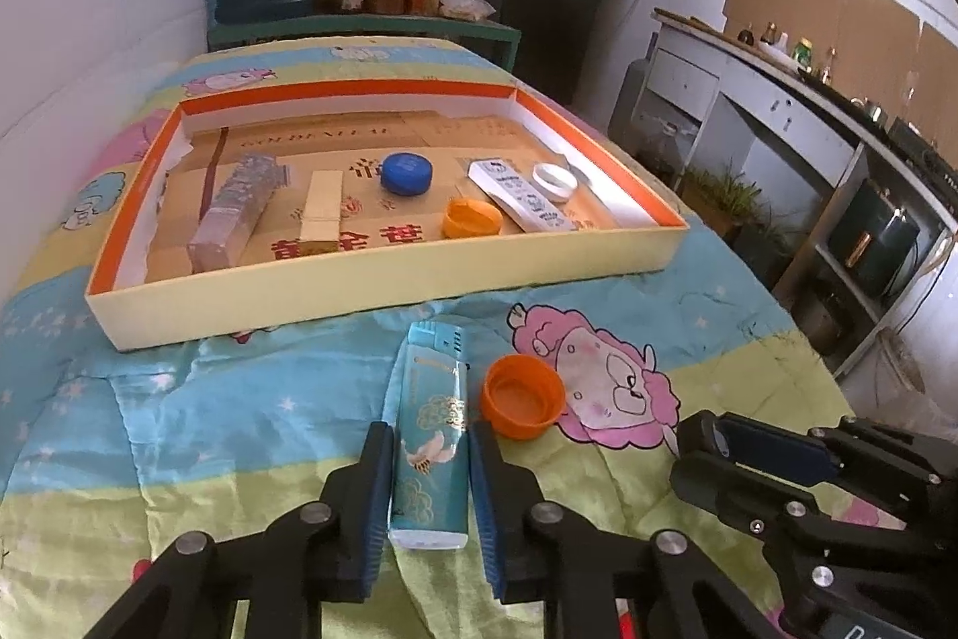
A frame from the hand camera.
Panning a tight window horizontally from the orange cap located at (524,396) toward the pale wooden block located at (322,207): is that a pan to the left or right?
left
As a shutter curtain closes across the frame starting from the right, which is hidden last, the white printed packet located at (522,197) or the pale wooden block located at (322,207)?
the pale wooden block
Suppose the blue cap located at (406,173) stays put and the white cap located at (555,182) is blown toward it. Would the white cap located at (555,182) drift to the right in the photo?
no
If the orange cap located at (524,396) were moved to exactly where the white printed packet located at (522,197) is, would it look bigger in the photo?
no
